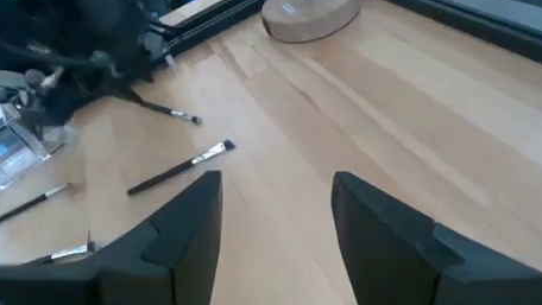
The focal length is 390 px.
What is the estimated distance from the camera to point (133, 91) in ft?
1.890

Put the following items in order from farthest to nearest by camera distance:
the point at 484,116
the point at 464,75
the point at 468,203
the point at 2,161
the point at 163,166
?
the point at 2,161 → the point at 163,166 → the point at 464,75 → the point at 484,116 → the point at 468,203

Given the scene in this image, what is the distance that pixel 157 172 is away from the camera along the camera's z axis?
0.445 meters

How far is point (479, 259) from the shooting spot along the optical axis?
65mm

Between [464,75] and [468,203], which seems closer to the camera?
[468,203]

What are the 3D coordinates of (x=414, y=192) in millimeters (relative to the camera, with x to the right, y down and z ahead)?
(118, 33, 331)

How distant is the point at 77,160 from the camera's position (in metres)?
0.509

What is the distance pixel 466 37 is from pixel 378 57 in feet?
0.320

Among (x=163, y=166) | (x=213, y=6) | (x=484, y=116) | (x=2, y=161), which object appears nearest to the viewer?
(x=484, y=116)

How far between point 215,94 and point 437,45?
0.921 ft

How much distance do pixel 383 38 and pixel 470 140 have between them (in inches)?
7.79

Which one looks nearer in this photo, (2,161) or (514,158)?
(514,158)

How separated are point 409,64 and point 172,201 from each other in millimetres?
416

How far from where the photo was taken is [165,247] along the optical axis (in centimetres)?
6.4

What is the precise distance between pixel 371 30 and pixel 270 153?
234mm

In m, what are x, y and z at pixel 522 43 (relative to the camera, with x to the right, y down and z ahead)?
(0.250, -0.110, 0.393)

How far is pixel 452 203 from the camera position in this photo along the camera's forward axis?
0.315 meters

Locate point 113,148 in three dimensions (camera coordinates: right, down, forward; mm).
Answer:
(-213, -5, 504)

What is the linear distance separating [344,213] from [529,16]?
2051 millimetres

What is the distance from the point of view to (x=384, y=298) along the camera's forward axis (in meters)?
0.080

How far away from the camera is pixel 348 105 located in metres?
0.426

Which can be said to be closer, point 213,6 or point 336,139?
point 336,139

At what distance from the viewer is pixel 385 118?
39.7 cm
